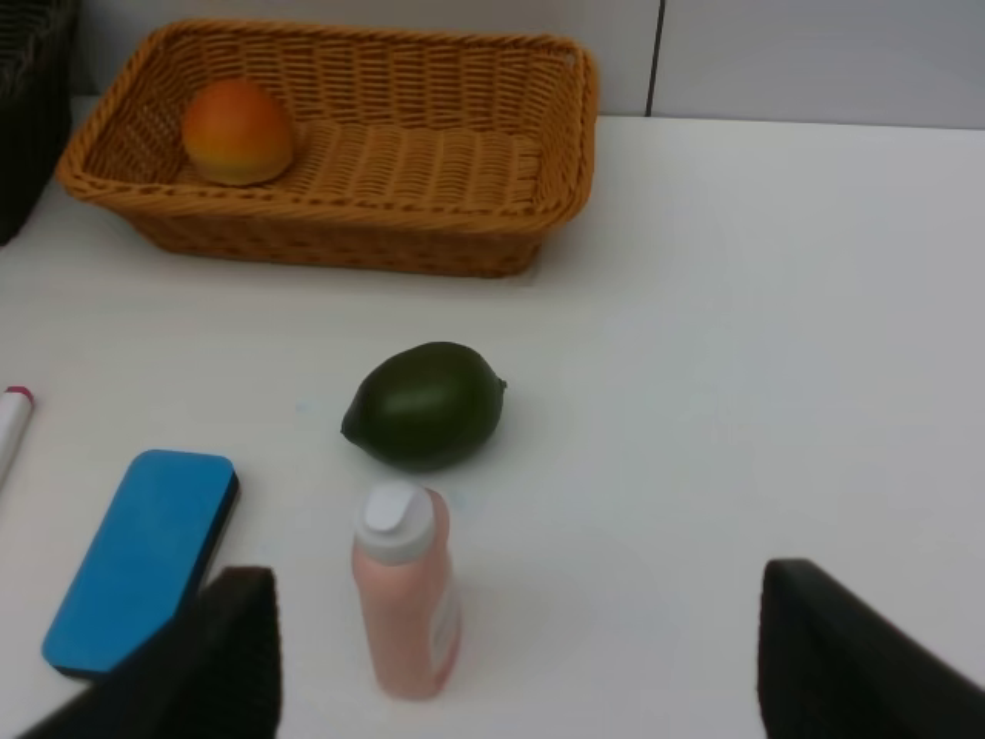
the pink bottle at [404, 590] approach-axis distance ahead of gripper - 16.1 cm
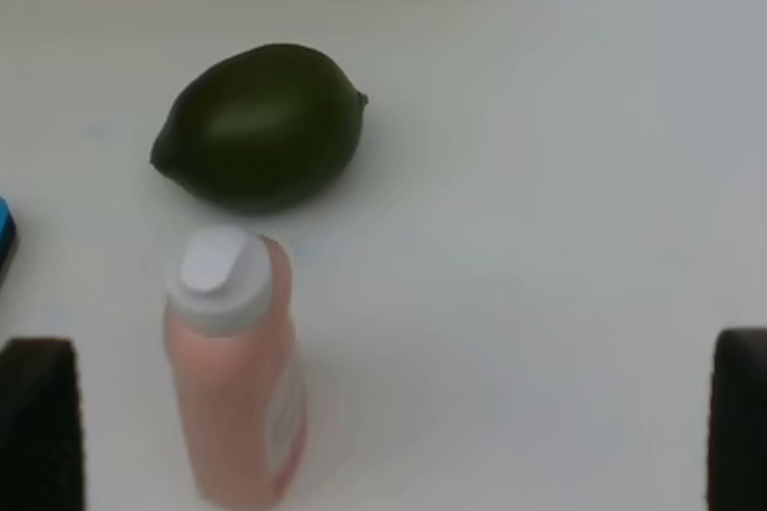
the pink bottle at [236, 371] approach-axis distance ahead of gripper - 16.1 cm
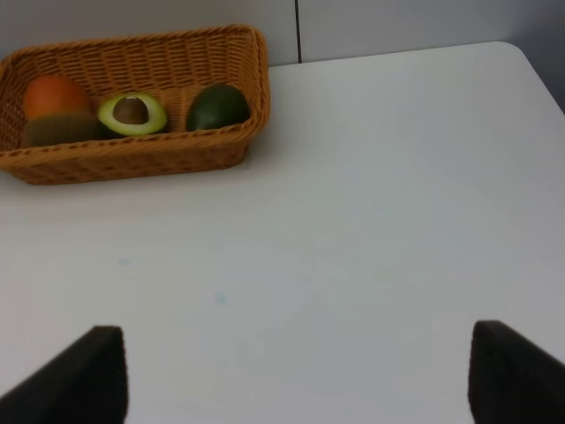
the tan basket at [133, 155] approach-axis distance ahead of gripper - 36.2 cm
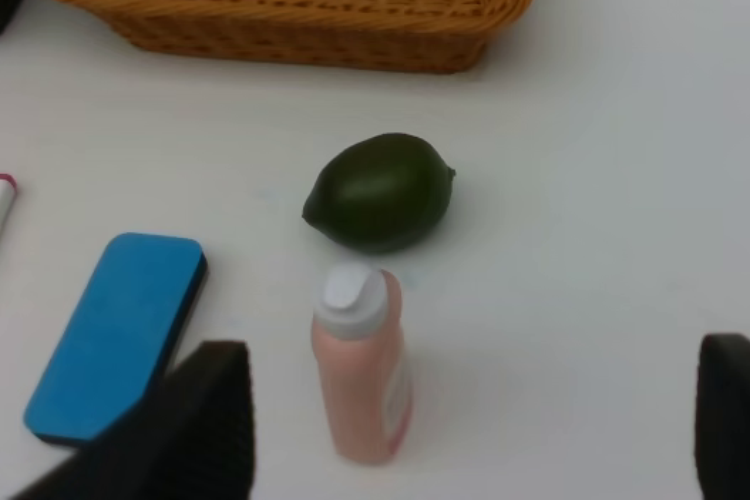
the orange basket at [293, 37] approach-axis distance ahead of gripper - 39.6 cm
